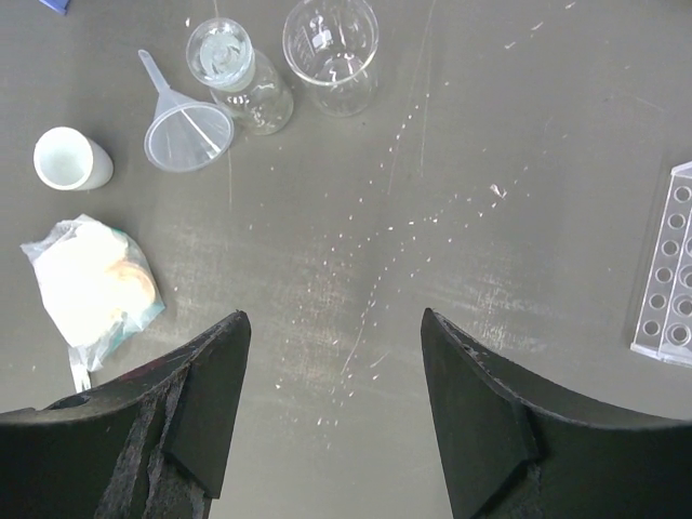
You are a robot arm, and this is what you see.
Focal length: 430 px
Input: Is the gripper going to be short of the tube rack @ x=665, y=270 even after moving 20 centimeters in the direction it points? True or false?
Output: False.
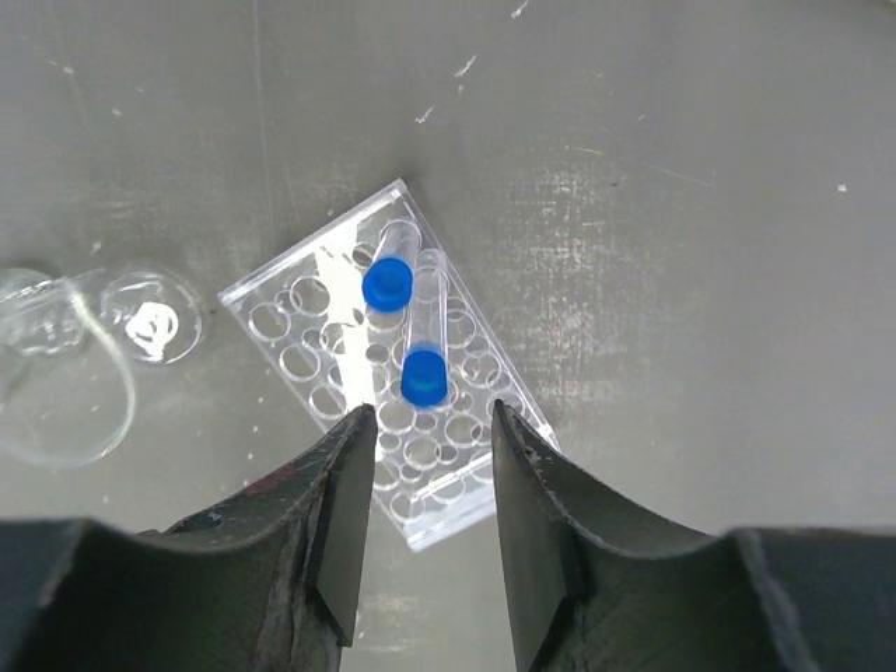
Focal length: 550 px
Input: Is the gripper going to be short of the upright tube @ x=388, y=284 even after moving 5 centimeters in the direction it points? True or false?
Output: False.
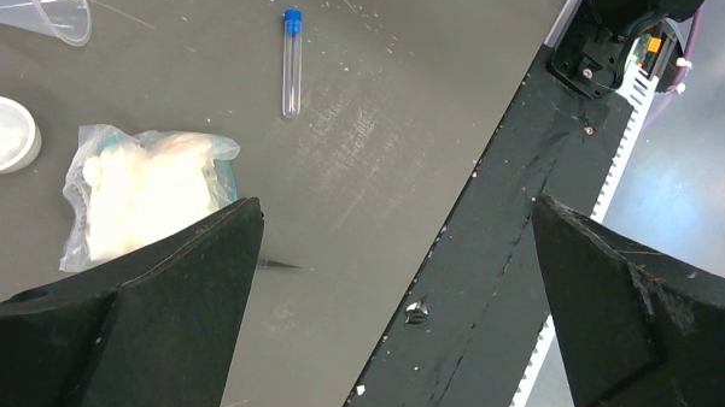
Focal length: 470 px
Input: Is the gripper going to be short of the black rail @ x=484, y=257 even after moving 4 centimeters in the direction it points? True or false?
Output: True.
